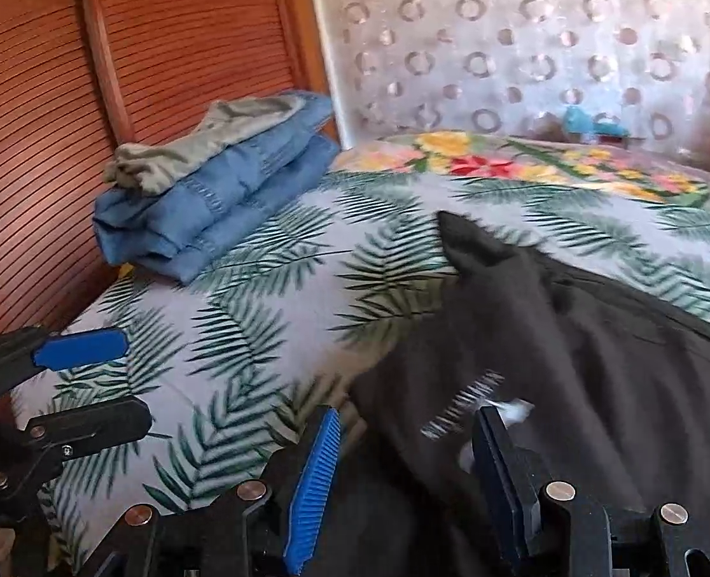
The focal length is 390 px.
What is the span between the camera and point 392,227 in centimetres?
37.8

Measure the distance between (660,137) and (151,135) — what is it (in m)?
2.14

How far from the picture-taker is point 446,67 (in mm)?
1929

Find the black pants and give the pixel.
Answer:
(568, 393)

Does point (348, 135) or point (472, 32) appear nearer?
point (472, 32)

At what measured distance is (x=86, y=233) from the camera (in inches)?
30.14

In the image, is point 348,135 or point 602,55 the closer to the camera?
point 602,55

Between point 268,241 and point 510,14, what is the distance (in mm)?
1974

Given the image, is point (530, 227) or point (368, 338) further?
point (530, 227)

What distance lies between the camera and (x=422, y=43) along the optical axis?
1.90 m

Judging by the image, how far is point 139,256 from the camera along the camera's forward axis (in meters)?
0.38

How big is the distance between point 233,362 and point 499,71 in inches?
82.97

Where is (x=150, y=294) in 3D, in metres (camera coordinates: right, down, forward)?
(-0.211, 0.002, 0.375)

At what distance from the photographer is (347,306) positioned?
0.29 m

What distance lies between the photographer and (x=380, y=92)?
7.276ft

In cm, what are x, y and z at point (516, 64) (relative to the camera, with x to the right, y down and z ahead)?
(79.2, -118.2, 172.5)

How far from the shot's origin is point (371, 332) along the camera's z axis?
10.32 inches

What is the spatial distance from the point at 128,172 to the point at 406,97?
210.5cm
